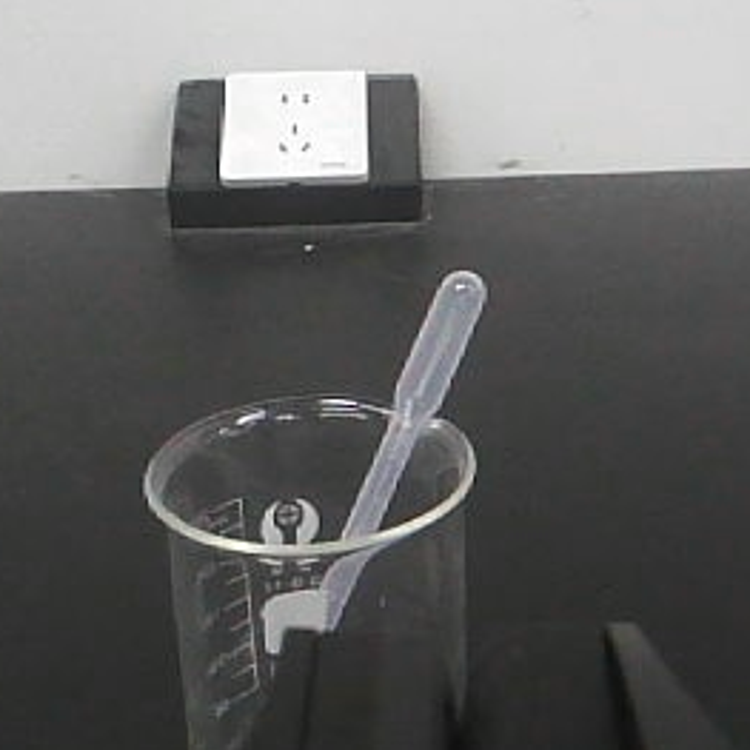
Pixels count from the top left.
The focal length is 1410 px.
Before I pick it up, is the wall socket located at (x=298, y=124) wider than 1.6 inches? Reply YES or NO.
YES
